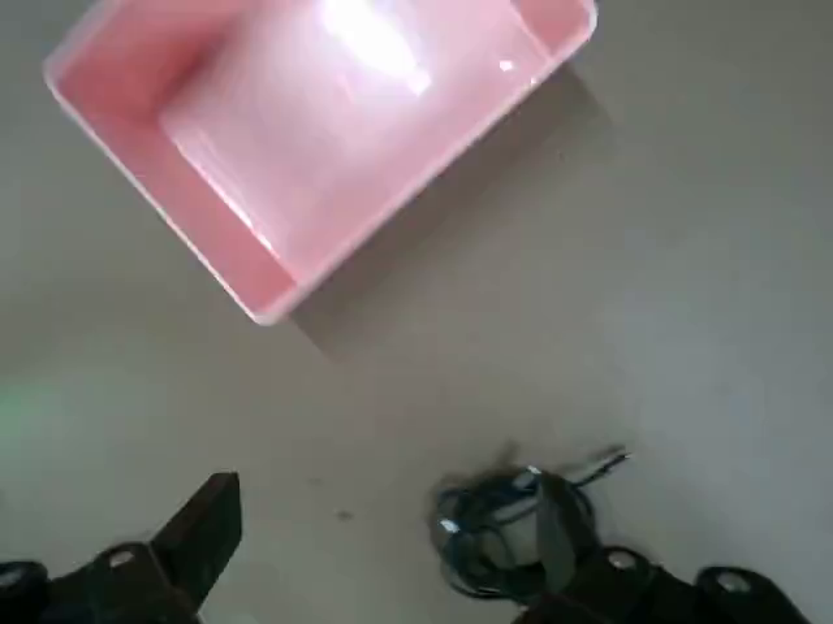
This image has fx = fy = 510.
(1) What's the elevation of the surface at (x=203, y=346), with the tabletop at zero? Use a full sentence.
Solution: Measured up from the tabletop, the surface at (x=203, y=346) is at 0.000 m.
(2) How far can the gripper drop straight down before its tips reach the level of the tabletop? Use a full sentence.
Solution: The tool tip's height over the tabletop is 0.309 m.
